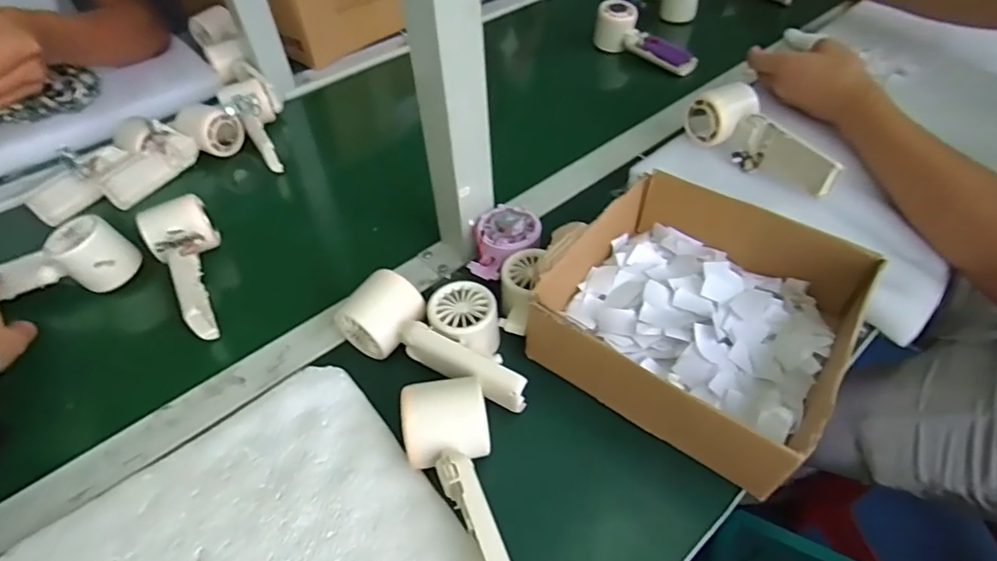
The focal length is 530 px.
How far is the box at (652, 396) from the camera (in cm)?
43.1
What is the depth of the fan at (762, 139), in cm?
54.4
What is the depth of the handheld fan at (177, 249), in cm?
49.2
